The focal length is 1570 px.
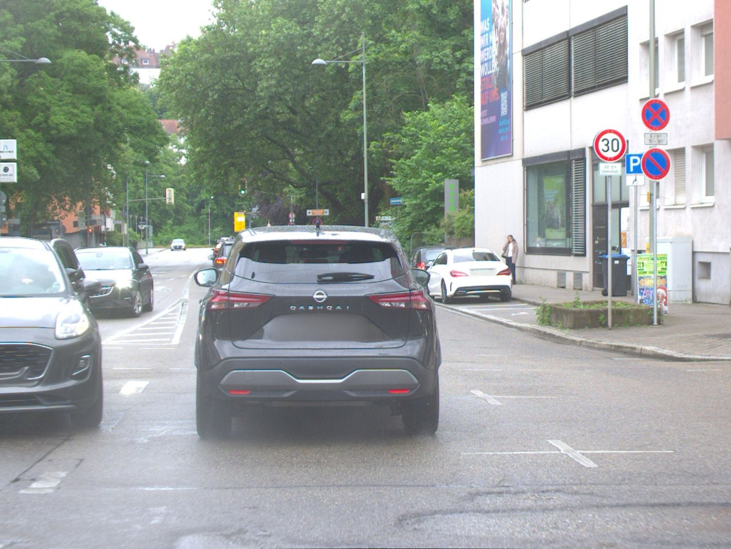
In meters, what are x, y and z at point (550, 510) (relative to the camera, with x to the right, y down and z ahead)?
(1.02, 1.29, 8.62)

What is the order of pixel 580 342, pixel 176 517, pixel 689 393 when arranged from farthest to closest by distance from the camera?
pixel 580 342, pixel 689 393, pixel 176 517

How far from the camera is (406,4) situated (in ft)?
254

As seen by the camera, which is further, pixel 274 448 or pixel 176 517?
pixel 274 448

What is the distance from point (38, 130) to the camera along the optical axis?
78.4 meters

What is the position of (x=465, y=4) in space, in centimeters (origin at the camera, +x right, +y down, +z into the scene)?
(490, -1312, 7664)

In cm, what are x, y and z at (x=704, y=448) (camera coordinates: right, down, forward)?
(242, 123, 1112)

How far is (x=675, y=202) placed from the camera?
37831mm

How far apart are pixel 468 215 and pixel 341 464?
160 feet

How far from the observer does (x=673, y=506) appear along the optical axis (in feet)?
28.9

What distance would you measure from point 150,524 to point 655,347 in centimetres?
1681

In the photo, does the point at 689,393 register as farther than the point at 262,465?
Yes

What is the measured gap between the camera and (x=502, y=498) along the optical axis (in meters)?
9.19

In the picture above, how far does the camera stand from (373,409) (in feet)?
35.8

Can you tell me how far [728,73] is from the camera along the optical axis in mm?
35454

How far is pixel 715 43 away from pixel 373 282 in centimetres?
2695

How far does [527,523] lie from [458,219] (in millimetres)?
52758

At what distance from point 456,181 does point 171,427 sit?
54.9 metres

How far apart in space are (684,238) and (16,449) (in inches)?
1046

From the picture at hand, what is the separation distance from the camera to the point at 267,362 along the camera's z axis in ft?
35.3

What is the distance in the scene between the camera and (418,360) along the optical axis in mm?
10719

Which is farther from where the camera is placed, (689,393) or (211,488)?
(689,393)

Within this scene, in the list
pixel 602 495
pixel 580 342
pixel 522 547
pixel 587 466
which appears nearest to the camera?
pixel 522 547
